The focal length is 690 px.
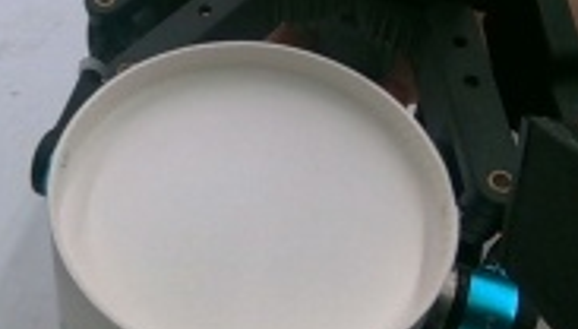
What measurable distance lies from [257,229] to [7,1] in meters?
0.332

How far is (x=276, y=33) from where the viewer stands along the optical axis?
172mm

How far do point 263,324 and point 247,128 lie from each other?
27mm

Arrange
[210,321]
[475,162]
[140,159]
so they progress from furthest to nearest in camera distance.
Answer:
[475,162], [140,159], [210,321]

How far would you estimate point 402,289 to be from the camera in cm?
7.9

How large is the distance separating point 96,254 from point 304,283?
1.10 inches

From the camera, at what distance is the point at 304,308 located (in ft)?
0.246

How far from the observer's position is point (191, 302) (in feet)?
0.240

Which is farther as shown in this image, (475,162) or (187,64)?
(475,162)

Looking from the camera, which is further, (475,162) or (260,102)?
(475,162)

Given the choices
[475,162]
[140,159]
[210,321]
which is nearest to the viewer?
[210,321]

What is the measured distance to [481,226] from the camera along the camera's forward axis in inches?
5.43

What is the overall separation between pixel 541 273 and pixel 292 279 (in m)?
0.038

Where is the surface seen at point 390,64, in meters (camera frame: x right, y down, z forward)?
(0.023, -0.024, 0.167)

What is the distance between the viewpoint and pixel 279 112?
9.7 cm

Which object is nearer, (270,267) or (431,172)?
(270,267)

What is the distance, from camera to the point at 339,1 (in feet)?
0.553

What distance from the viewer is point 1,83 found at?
1.014 feet

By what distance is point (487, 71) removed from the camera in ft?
0.506

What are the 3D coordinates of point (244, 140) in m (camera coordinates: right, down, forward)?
(-0.006, -0.003, 0.088)

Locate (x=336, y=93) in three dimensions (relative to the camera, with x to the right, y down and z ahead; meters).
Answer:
(0.007, -0.011, 0.107)

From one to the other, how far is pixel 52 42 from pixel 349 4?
0.729 ft
